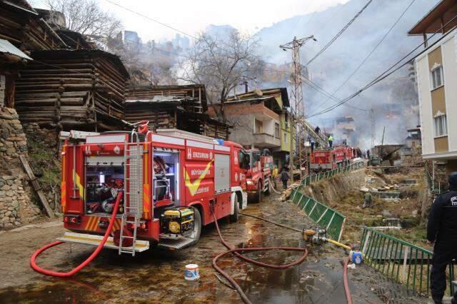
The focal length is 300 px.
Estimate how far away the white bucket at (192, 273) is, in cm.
559.0
